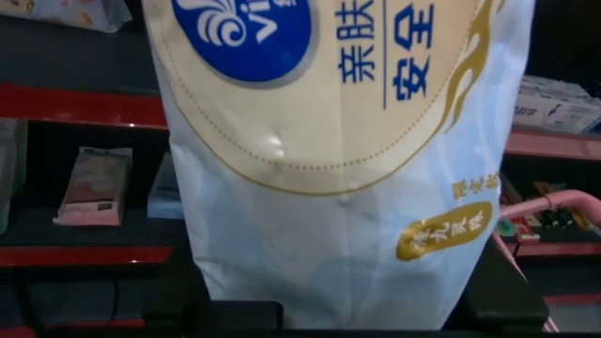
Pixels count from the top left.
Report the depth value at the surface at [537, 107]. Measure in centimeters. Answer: 50.7 cm.
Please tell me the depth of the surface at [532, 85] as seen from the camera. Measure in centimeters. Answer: 51.9 cm.
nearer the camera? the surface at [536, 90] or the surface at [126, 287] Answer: The surface at [536, 90].
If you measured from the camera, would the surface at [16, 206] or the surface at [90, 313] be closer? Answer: The surface at [16, 206].
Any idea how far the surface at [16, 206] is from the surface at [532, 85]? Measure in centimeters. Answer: 102.9 cm.
